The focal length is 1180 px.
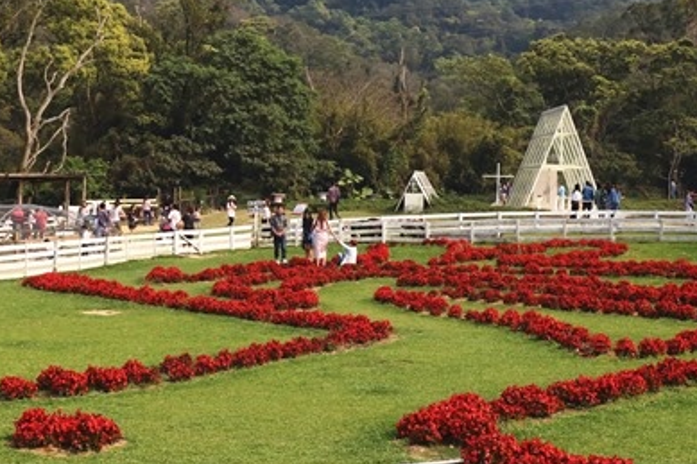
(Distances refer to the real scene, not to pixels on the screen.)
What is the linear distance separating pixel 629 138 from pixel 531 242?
3818 centimetres

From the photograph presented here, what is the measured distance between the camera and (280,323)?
2213cm

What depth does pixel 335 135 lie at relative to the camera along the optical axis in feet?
231

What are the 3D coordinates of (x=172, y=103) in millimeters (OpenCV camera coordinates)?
(-9887, -7261, 65516)

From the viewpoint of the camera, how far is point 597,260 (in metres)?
32.1

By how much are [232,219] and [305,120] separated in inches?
914

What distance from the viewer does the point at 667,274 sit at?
29.6 m

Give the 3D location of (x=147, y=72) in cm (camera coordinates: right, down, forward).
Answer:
(-1120, -890, 6479)

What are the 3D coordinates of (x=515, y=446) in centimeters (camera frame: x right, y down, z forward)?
(140, 180, 1010)

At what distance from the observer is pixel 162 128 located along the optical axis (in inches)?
2574

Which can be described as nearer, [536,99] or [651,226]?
[651,226]

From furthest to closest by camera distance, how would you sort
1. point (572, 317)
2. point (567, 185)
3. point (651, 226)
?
point (567, 185) > point (651, 226) > point (572, 317)

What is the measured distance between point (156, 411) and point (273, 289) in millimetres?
13742

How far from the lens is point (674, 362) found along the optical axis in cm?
1503

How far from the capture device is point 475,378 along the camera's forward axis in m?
15.6

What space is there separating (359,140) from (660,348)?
172 ft

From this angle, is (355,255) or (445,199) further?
(445,199)

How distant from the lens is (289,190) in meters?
65.6

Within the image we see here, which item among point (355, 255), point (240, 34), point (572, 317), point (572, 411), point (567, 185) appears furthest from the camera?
point (240, 34)

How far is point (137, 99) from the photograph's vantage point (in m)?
65.0

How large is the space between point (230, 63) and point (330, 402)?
177 ft

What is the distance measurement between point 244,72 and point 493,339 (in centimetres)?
4842

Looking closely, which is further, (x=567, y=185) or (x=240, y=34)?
(x=240, y=34)
